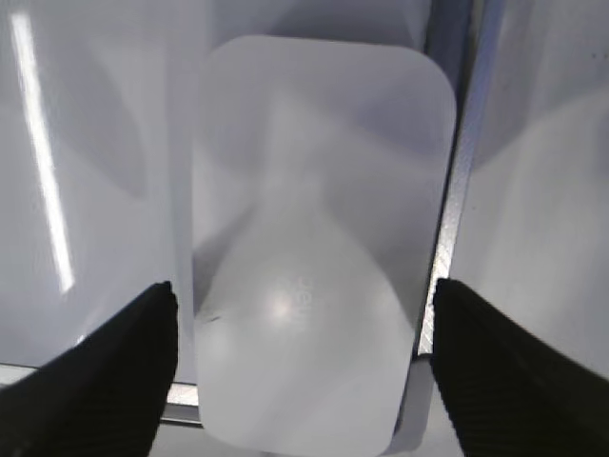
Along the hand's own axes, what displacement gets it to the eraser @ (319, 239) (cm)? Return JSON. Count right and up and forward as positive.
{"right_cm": 0.5, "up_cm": 1.6, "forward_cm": 0.8}
